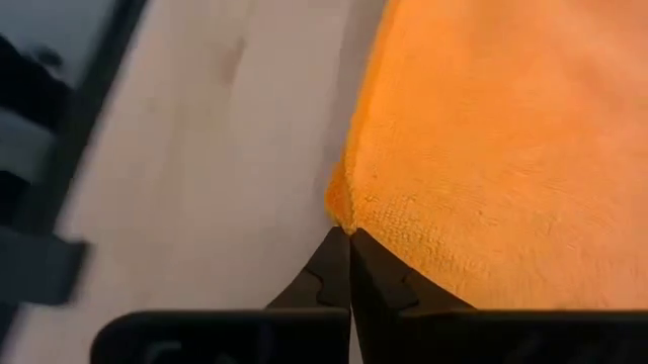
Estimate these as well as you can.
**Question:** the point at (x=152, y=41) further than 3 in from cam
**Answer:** Yes.

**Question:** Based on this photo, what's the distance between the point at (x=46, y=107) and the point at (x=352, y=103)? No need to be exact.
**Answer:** My estimate is 13 cm.

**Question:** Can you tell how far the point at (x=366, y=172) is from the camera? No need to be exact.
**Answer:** Looks like 13 cm.

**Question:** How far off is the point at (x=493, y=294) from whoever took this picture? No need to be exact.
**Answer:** Looks like 11 cm.

